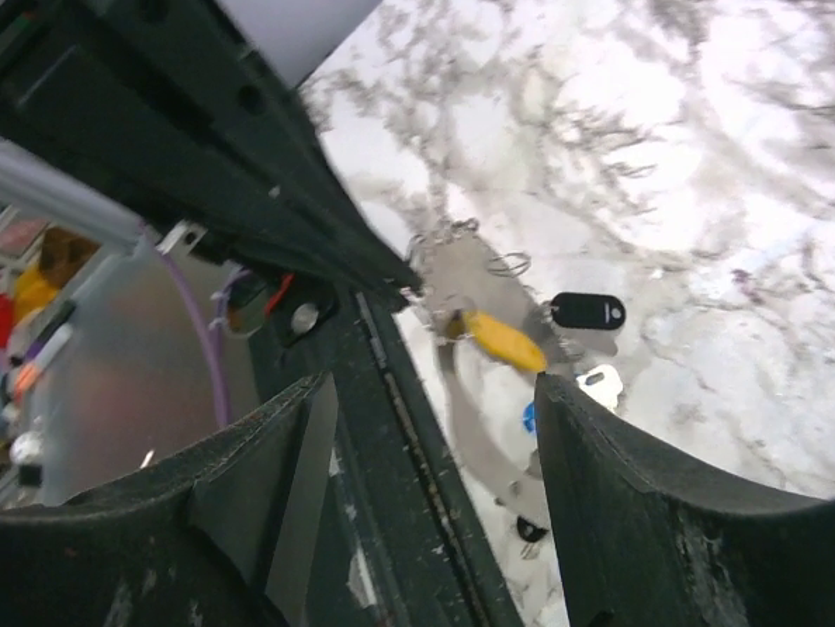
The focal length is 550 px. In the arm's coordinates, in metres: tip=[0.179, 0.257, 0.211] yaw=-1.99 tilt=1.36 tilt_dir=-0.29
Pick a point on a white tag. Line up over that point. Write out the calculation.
White tag: at (602, 385)
Spot straight below the gripper: (637, 483)
Gap right in the image ≈ -0.011 m
Gap up in the image ≈ 0.057 m
Image right, in the arm's axes = (cos(yaw), sin(yaw)) = (cos(-1.99), sin(-1.99)) = (-0.407, -0.913)
Image up, in the arm's axes = (-sin(yaw), cos(yaw)) = (0.913, -0.407)
Move = gap right × image right + gap up × image up = -0.011 × (-0.407, -0.913) + 0.057 × (0.913, -0.407) = (0.057, -0.013) m
Goal = tip + move = (0.179, 0.257) + (0.057, -0.013) = (0.236, 0.244) m
Length of the move = √(0.057² + (-0.013)²) = 0.058 m
Lined up before moving (within 0.02 m)? 0.058 ≥ 0.02, so no
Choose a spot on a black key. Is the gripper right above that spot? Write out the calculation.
Black key: at (585, 308)
Spot straight below the gripper: (637, 483)
Gap right in the image ≈ -0.014 m
Gap up in the image ≈ 0.109 m
Image right, in the arm's axes = (cos(yaw), sin(yaw)) = (cos(-1.99), sin(-1.99)) = (-0.407, -0.913)
Image up, in the arm's axes = (-sin(yaw), cos(yaw)) = (0.913, -0.407)
Move = gap right × image right + gap up × image up = -0.014 × (-0.407, -0.913) + 0.109 × (0.913, -0.407) = (0.105, -0.032) m
Goal = tip + move = (0.179, 0.257) + (0.105, -0.032) = (0.284, 0.225) m
Length of the move = √(0.105² + (-0.032)²) = 0.110 m
Lined up (within 0.02 m)? 0.110 ≥ 0.02, so no
